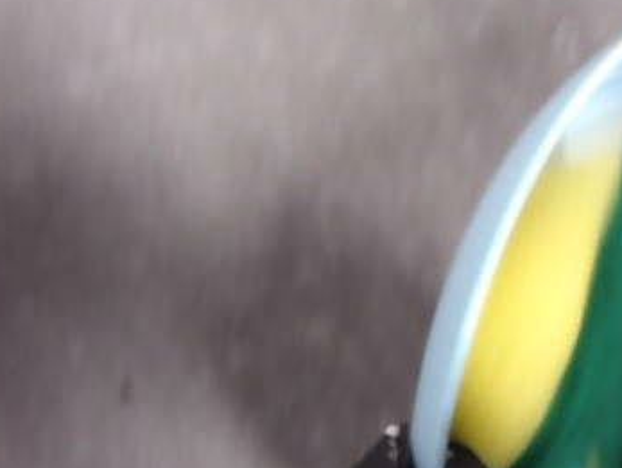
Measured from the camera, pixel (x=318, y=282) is 296 mm away.
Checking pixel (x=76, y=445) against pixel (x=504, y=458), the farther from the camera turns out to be pixel (x=76, y=445).
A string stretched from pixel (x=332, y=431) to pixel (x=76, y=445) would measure 80 mm.
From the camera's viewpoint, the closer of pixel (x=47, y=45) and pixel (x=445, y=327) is pixel (x=445, y=327).
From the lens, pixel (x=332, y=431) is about 276 mm away.
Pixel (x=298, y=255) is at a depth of 298 mm.
